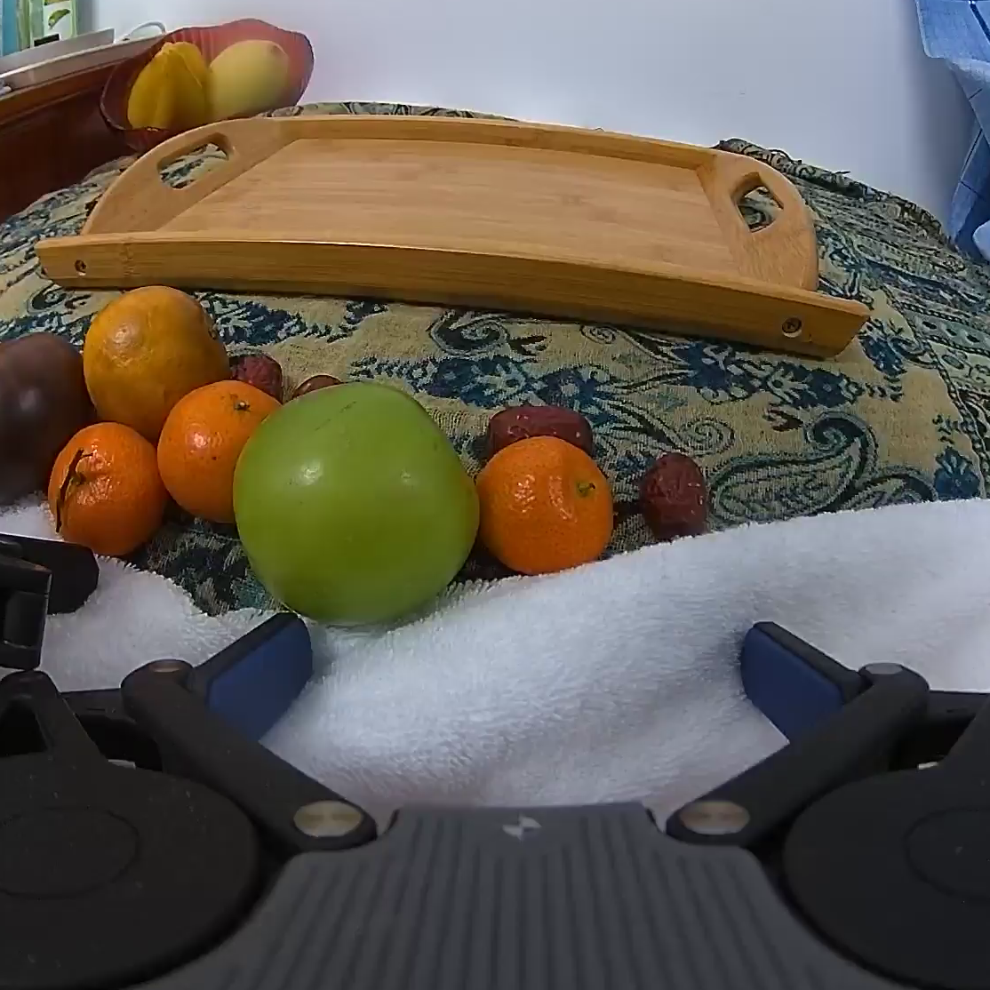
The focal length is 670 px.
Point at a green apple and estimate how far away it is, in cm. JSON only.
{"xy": [355, 501], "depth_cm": 13.4}
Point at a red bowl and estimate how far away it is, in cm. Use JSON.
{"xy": [212, 40], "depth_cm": 55.2}
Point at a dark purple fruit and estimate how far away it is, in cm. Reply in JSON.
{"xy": [0, 418], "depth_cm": 15.3}
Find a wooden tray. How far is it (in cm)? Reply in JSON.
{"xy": [420, 209], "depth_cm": 32.6}
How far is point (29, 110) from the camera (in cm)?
42.4
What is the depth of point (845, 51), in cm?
59.5
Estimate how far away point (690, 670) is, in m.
0.144
